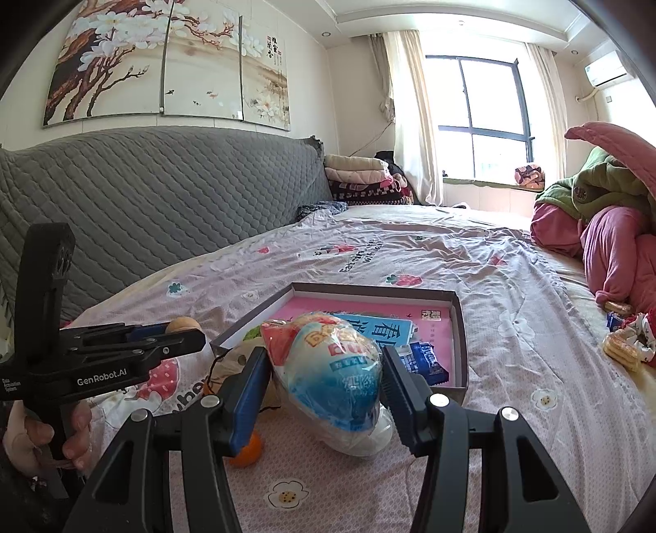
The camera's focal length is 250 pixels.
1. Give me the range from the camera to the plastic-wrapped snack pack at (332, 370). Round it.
about 0.09 m
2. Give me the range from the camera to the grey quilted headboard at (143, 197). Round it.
about 0.64 m
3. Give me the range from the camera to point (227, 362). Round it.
about 0.20 m
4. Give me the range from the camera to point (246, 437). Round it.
about 0.07 m
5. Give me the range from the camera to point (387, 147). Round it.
about 2.43 m
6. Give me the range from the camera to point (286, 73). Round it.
about 1.55 m
